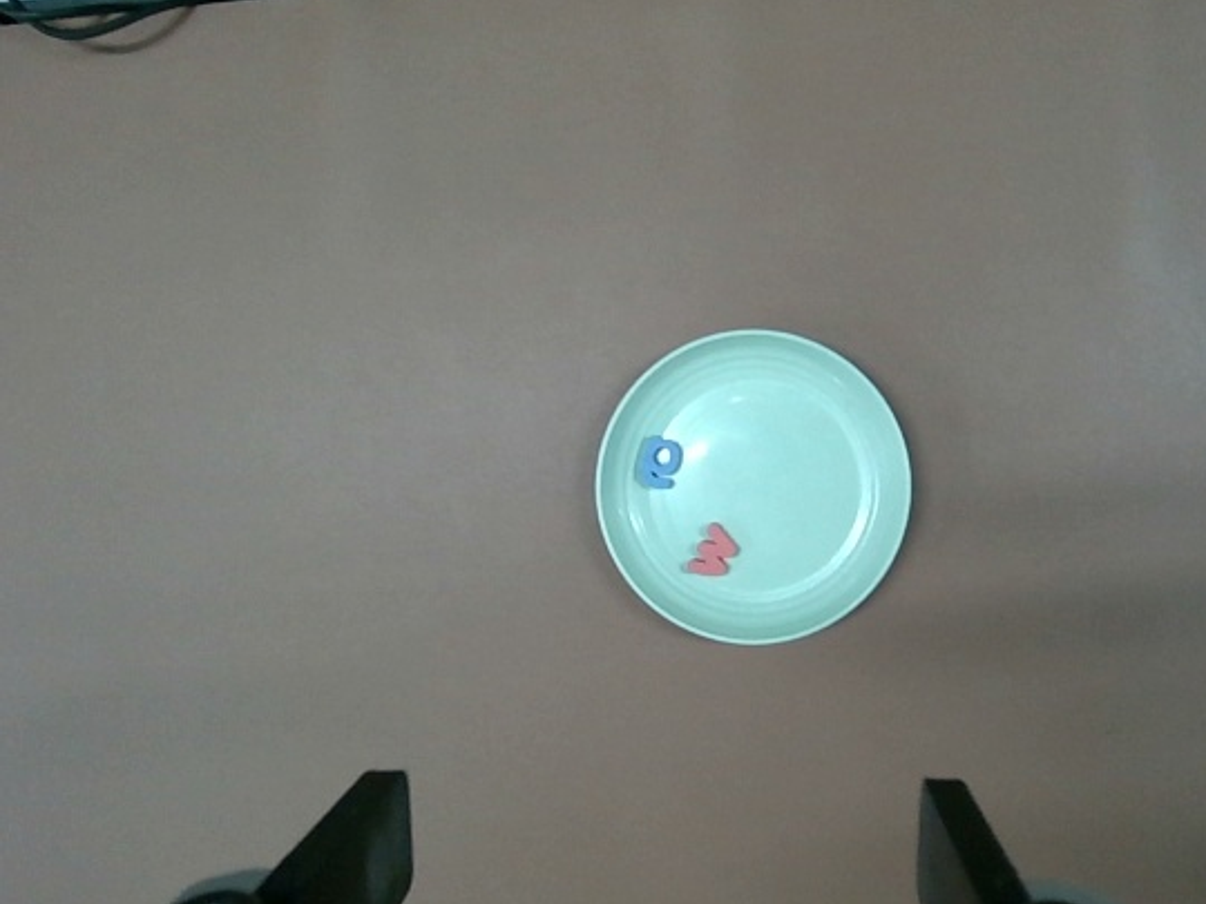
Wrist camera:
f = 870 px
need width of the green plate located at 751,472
about 199 mm
